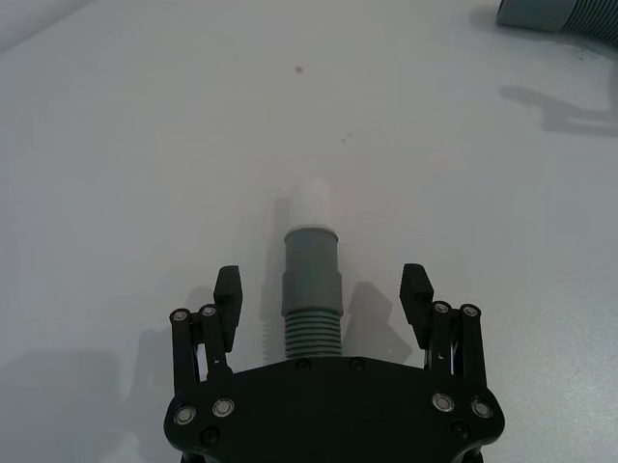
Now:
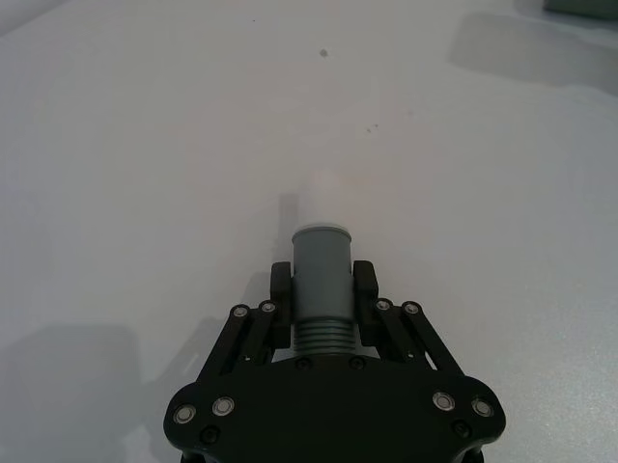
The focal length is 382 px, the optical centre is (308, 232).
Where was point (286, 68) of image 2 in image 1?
[265, 85]
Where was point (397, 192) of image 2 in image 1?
[370, 194]
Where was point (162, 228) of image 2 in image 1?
[157, 236]
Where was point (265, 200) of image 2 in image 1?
[251, 206]
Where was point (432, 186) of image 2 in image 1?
[401, 188]
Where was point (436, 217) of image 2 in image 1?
[406, 216]
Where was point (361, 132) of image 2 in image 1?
[336, 141]
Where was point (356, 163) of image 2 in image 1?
[333, 170]
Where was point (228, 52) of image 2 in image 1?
[210, 71]
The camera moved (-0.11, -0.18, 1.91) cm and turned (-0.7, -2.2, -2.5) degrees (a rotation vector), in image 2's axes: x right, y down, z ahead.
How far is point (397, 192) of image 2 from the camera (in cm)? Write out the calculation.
Match in image 1: (370, 194)
Lens distortion: small
With the camera's turn undone = (370, 194) rotated by (0.7, 2.2, 2.5) degrees = (387, 192)
Disparity in x = 387 - 397 = -10 px
Pixels from centre = 387 - 308 = 79 px
Depth = (focal length * move right - pixels from centre * move ahead) / disparity = (382 * (-0.11) - 79 * 1.91) / (-10) = (-42.02 - 150.89) / (-10) = -192.91 / (-10) = 19.3 cm
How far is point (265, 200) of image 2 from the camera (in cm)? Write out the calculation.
Match in image 1: (251, 206)
Lens distortion: small
With the camera's turn undone = (251, 206) rotated by (0.7, 2.2, 2.5) degrees = (267, 199)
Disparity in x = 267 - 265 = 2 px, too small to triangulate
Estimated depth ≈ 19.3 cm
